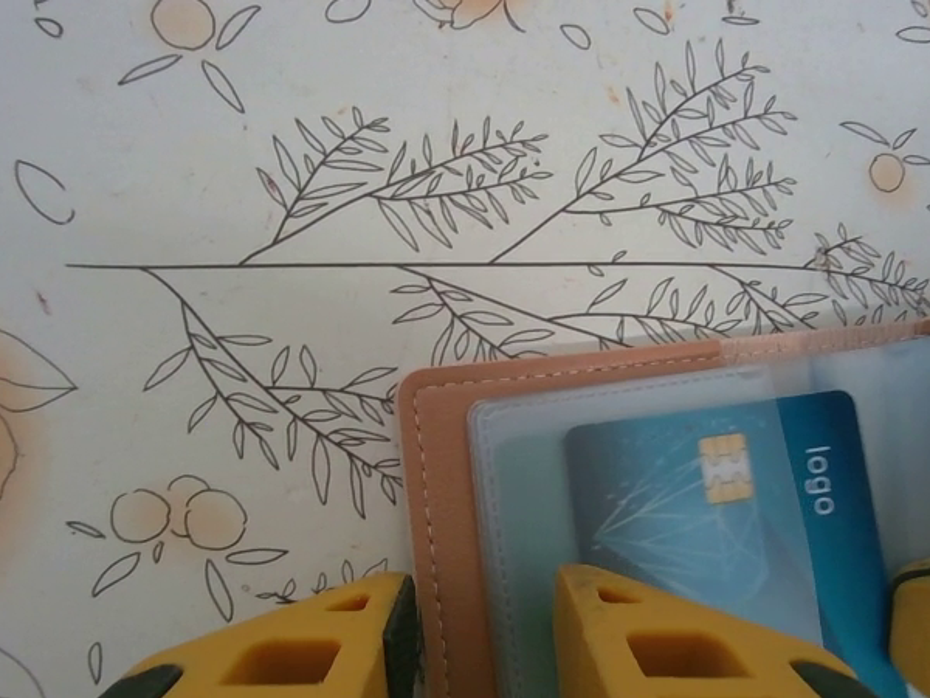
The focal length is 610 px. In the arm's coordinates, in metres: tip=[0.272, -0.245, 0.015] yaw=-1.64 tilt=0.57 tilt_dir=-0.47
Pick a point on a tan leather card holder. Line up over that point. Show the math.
Tan leather card holder: at (447, 512)
Where the gripper would land: (479, 595)
Gap right in the image ≈ -0.005 m
Gap up in the image ≈ 0.013 m
Image right, in the arm's axes = (cos(yaw), sin(yaw)) = (cos(-1.64), sin(-1.64)) = (-0.069, -0.998)
Image up, in the arm's axes = (-sin(yaw), cos(yaw)) = (0.998, -0.069)
Move = gap right * image right + gap up * image up = -0.005 * (-0.069, -0.998) + 0.013 * (0.998, -0.069) = (0.013, 0.004) m
Target = tip + move = (0.272, -0.245) + (0.013, 0.004) = (0.285, -0.241) m
Distance to move = sqrt(0.013^2 + 0.004^2) = 0.014 m
Lined up before moving (within 0.02 m)? 0.014 < 0.02, so yes
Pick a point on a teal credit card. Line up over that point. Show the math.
Teal credit card: at (726, 512)
Where the gripper would land: (479, 595)
Gap right in the image ≈ 0.041 m
Gap up in the image ≈ 0.011 m
Image right, in the arm's axes = (cos(yaw), sin(yaw)) = (cos(-1.64), sin(-1.64)) = (-0.069, -0.998)
Image up, in the arm's axes = (-sin(yaw), cos(yaw)) = (0.998, -0.069)
Move = gap right * image right + gap up * image up = 0.041 * (-0.069, -0.998) + 0.011 * (0.998, -0.069) = (0.008, -0.042) m
Target = tip + move = (0.272, -0.245) + (0.008, -0.042) = (0.280, -0.287) m
Distance to move = sqrt(0.008^2 + (-0.042)^2) = 0.043 m
Lined up before moving (within 0.02 m)? 0.043 >= 0.02, so no
